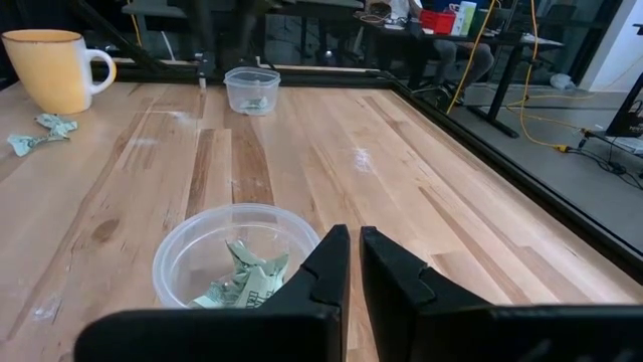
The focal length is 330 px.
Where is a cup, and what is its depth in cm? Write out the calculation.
Pixel: (50, 54)
Edge pixels: (26, 90), (81, 35)
Apparent size = sqrt((81 - 26)**2 + (90 - 35)**2) = 78 px
Physical size ~ 10.7 cm
Depth = focal length * physical size / apparent size = 330 * 10.7 / 78 = 45.3 cm
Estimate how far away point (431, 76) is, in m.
2.567
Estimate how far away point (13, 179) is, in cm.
33.9
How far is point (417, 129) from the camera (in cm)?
57.7
